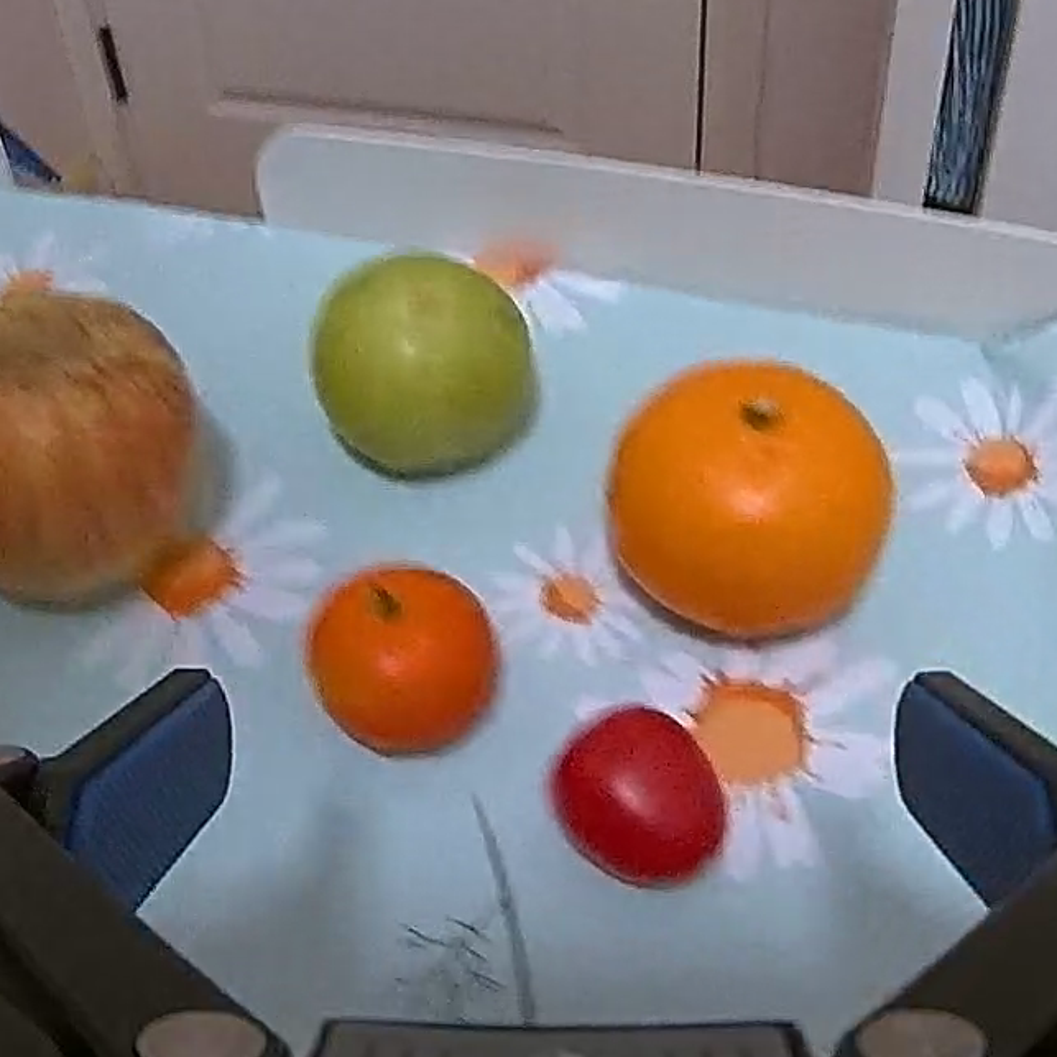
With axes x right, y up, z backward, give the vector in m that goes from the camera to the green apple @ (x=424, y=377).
(-0.029, 0.007, -0.273)
